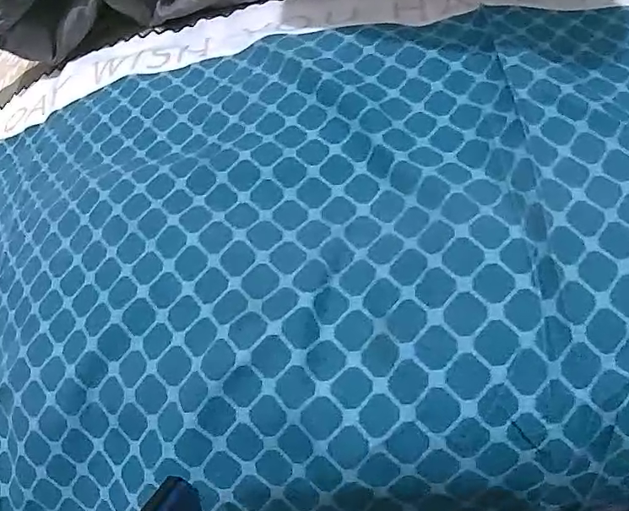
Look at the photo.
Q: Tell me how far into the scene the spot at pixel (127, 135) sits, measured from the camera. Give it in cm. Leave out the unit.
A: 26.2
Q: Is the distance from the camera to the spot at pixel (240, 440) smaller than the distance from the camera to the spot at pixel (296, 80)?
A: Yes.
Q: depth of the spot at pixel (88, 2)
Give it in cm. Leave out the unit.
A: 29.0
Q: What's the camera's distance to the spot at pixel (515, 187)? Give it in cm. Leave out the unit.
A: 18.3
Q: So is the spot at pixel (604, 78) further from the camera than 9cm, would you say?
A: Yes.
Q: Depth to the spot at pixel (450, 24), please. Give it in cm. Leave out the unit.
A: 24.3
